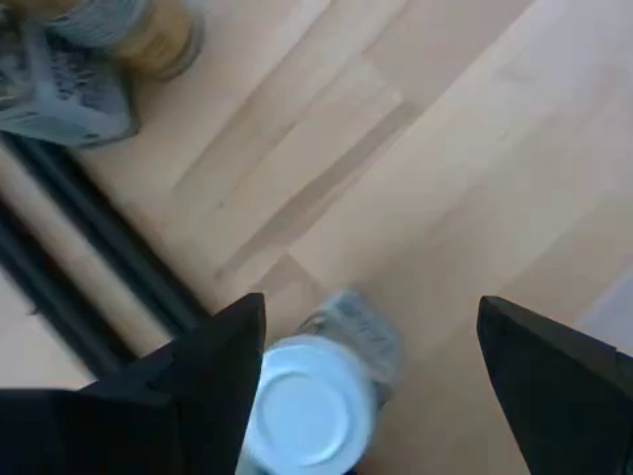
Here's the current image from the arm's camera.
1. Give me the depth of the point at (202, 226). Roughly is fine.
About 25 cm from the camera.
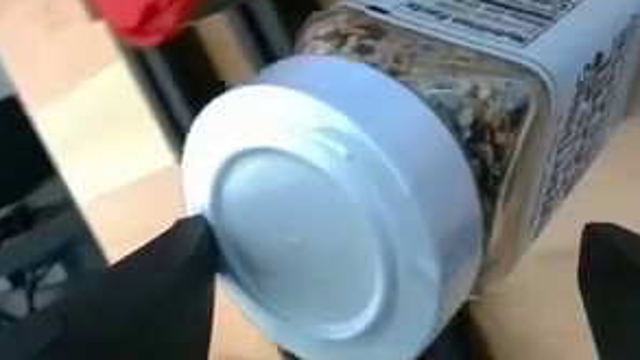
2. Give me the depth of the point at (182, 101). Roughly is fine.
About 24 cm from the camera.
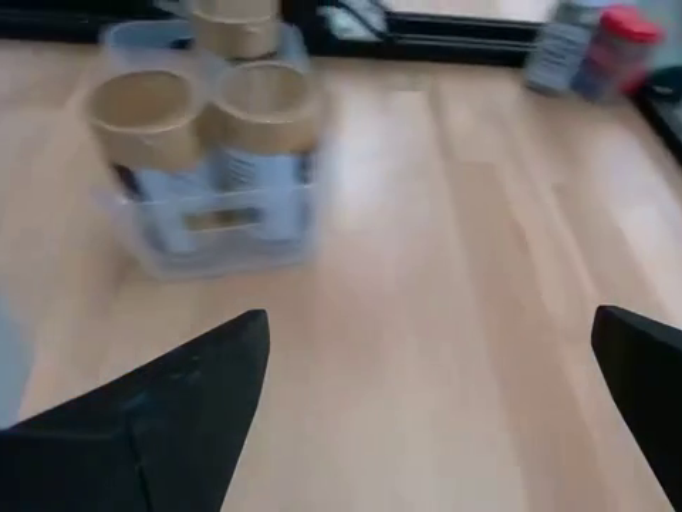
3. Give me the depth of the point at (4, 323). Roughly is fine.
About 25 cm from the camera.
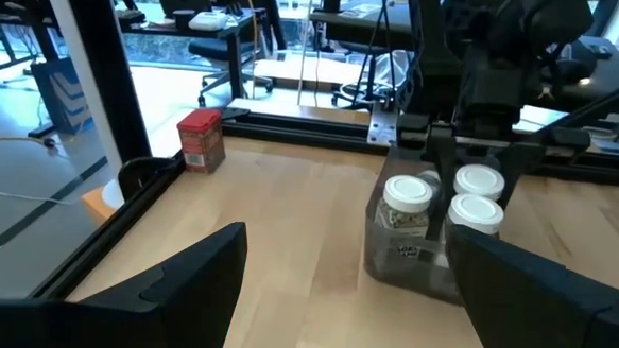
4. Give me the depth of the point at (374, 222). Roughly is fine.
About 35 cm from the camera.
